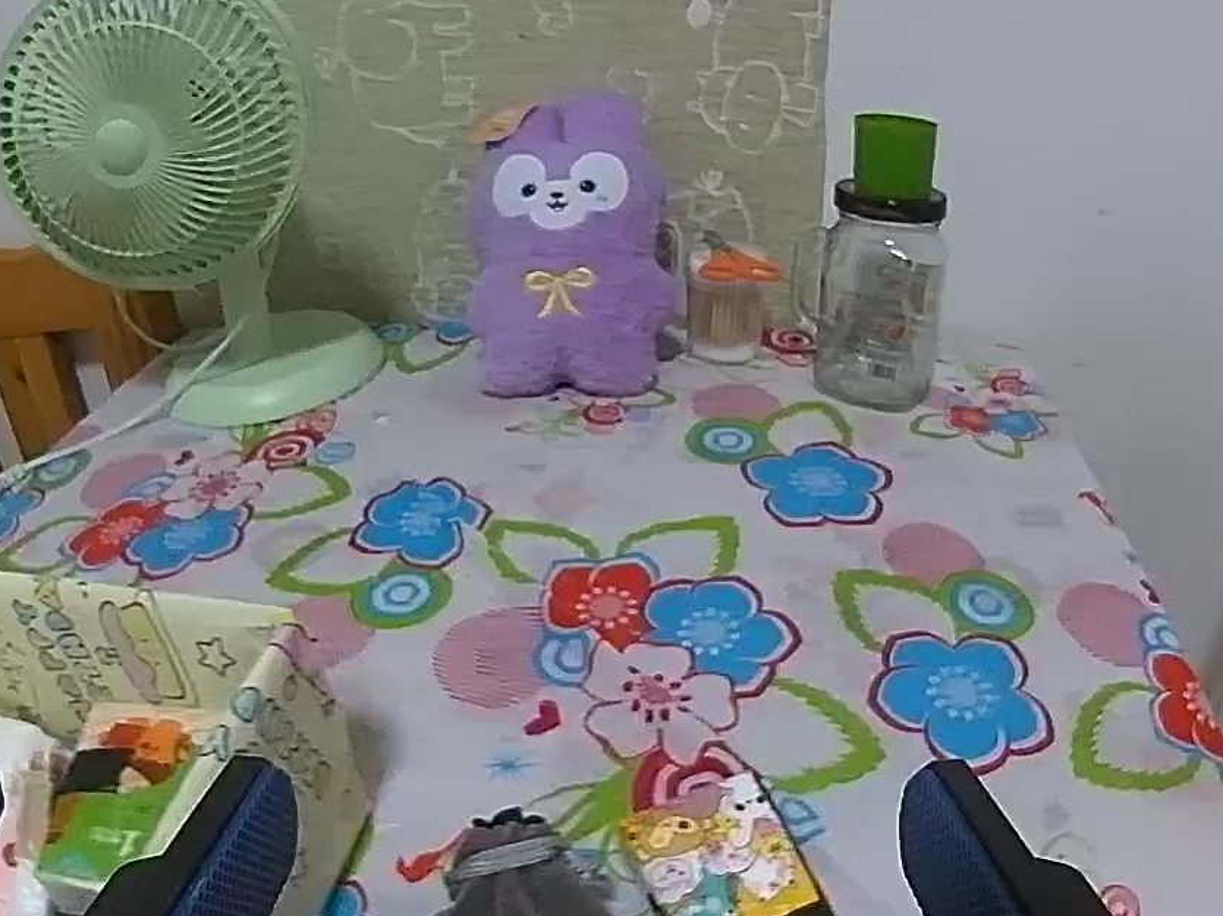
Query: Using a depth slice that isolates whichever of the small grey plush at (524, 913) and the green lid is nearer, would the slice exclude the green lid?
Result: Yes
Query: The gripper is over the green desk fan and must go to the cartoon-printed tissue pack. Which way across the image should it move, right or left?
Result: Right
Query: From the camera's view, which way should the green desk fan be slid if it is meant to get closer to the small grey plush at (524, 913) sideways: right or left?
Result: Right
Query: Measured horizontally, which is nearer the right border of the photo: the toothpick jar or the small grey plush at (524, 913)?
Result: The toothpick jar
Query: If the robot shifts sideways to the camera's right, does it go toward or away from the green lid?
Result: Toward
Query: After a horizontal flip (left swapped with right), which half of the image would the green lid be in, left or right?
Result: Left
